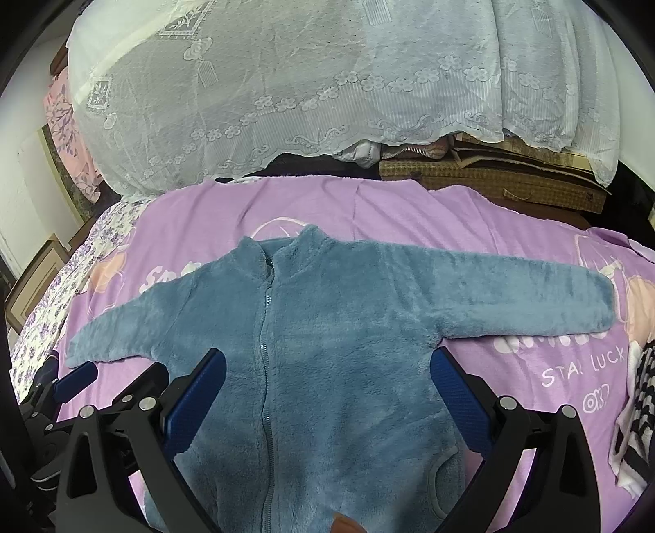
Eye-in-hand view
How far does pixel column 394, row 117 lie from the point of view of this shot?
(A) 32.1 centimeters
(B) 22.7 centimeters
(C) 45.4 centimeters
(C)
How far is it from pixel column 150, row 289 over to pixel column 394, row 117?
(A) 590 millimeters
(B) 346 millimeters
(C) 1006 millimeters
(A)
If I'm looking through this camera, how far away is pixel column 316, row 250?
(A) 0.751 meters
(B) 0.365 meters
(B)
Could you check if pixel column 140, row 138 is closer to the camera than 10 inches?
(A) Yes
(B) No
(B)
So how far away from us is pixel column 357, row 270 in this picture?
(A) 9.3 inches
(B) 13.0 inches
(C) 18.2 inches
(B)
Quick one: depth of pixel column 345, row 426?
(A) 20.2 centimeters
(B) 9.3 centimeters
(A)
